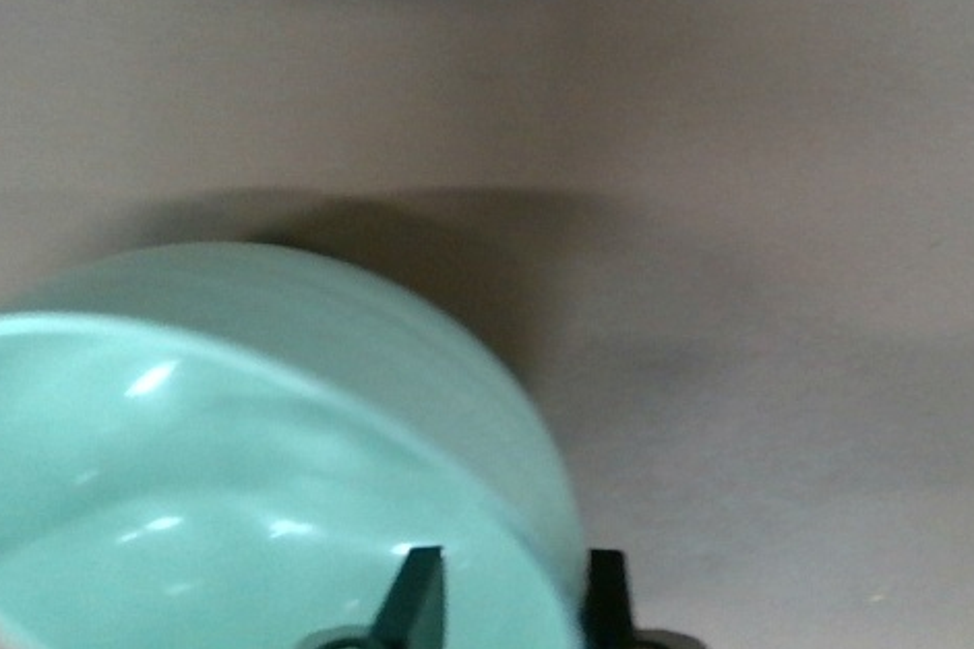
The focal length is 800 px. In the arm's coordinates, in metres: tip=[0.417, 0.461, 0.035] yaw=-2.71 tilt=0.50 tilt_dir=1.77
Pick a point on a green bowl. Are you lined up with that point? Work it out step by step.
Green bowl: at (191, 447)
Going straight down, the gripper lands at: (525, 561)
Error right in the picture ≈ -0.082 m
Error up in the picture ≈ 0.008 m
Picture right, in the arm's axes = (cos(yaw), sin(yaw)) = (cos(-2.71), sin(-2.71)) = (-0.908, -0.418)
Picture up, in the arm's axes = (-sin(yaw), cos(yaw)) = (0.418, -0.908)
Move = error right · picture right + error up · picture up = -0.082 · (-0.908, -0.418) + 0.008 · (0.418, -0.908) = (0.078, 0.027) m
Target = tip + move = (0.417, 0.461) + (0.078, 0.027) = (0.495, 0.488) m
Distance to move = √(0.078² + 0.027²) = 0.083 m
Lined up (within 0.02 m)? 0.083 ≥ 0.02, so no
